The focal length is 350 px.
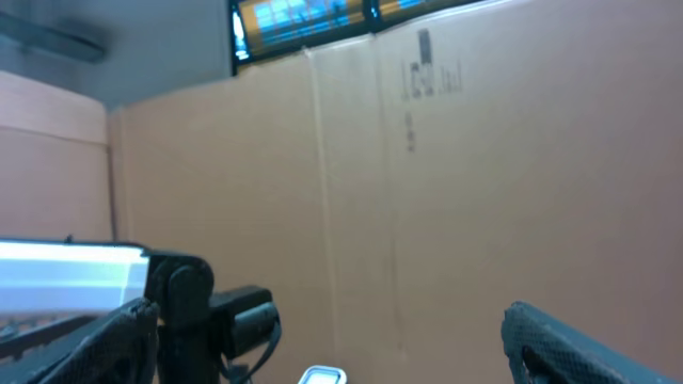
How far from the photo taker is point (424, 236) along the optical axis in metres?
0.66

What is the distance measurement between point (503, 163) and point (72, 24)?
8.603ft

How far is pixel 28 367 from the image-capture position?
60 mm

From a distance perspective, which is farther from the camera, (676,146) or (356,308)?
(356,308)

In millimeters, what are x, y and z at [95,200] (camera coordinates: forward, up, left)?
(1031, -28, 729)

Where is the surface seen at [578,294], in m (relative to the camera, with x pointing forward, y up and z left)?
(0.563, -0.171, -0.395)

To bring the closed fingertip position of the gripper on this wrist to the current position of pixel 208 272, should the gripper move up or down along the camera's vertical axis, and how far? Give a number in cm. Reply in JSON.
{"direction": "down", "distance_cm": 4.7}

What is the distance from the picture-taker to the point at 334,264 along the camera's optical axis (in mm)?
732

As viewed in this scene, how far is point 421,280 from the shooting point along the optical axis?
0.66m

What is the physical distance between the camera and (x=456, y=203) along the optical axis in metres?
0.64

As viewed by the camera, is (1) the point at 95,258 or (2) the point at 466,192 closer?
(1) the point at 95,258

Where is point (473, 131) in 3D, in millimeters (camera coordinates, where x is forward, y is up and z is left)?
(625, 106, -244)

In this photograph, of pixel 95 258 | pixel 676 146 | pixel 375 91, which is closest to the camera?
pixel 95 258

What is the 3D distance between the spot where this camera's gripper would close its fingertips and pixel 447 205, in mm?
585

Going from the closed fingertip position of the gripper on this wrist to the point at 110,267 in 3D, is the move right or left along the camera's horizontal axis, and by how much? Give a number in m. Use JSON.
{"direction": "left", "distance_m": 0.197}

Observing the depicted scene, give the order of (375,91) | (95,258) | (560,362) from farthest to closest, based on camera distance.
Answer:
(375,91) → (95,258) → (560,362)

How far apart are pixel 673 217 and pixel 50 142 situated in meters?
1.37

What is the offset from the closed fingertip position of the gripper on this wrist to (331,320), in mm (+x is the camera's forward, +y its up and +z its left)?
(641, -242, 15)

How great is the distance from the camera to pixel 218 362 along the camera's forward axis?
14.16 inches

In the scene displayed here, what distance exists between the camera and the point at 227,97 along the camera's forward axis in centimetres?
84.4

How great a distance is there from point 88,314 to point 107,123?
37.32 inches

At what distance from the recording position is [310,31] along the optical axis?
138.3cm

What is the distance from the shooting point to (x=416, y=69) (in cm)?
66.5

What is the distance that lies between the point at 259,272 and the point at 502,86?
63.4 cm

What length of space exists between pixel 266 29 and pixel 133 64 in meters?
0.93

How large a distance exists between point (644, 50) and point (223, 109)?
0.82 meters

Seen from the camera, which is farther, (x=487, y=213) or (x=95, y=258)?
(x=487, y=213)
